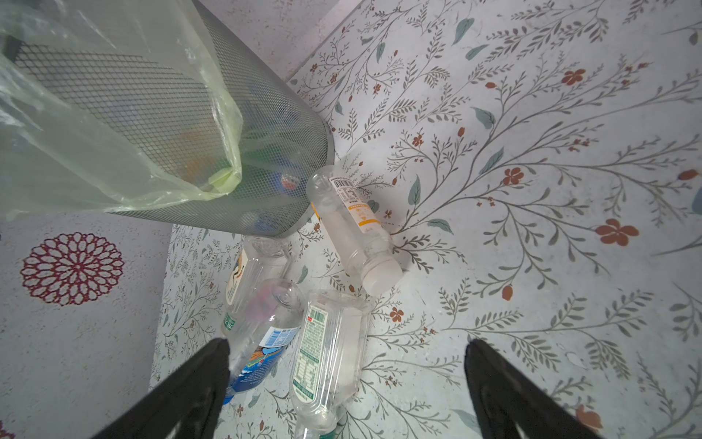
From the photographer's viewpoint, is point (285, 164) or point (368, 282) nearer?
point (368, 282)

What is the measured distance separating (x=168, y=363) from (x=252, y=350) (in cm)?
40.8

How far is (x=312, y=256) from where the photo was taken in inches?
13.66

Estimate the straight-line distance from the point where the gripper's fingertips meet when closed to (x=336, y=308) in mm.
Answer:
141

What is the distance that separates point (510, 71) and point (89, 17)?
1.086 ft

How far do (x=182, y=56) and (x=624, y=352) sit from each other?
363mm

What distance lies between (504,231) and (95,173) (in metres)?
0.320

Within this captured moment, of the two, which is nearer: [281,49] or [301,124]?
[301,124]

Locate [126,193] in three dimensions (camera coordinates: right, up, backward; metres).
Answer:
(-0.176, 0.015, -0.194)

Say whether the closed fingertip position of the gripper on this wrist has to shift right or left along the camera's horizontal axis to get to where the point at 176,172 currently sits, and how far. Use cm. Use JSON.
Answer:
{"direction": "left", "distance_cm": 15.0}

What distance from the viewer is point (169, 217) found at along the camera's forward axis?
10.62 inches

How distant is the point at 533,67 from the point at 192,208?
36.3cm

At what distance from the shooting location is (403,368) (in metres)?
0.235

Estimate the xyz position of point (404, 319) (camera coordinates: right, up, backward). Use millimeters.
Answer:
(56, -99, -246)

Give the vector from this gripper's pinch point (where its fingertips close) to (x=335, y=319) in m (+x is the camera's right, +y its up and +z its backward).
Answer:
(-0.012, -0.041, -0.133)

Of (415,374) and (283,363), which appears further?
(283,363)

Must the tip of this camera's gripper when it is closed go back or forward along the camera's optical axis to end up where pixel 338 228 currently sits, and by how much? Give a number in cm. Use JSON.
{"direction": "forward", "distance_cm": 16.2}

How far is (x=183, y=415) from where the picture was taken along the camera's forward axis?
71mm

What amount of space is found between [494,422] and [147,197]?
0.261m

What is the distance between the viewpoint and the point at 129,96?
0.564 feet

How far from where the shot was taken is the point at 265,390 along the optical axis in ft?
1.112

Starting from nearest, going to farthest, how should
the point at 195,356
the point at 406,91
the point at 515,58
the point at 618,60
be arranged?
the point at 195,356 < the point at 618,60 < the point at 515,58 < the point at 406,91

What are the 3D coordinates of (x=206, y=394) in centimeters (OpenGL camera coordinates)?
(-4.7, -5.6, -8.1)

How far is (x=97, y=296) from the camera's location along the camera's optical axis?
61.0 cm

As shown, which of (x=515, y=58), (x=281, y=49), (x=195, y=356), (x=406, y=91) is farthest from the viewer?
(x=281, y=49)

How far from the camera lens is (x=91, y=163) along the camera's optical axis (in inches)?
6.66

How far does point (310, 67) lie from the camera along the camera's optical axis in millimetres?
475
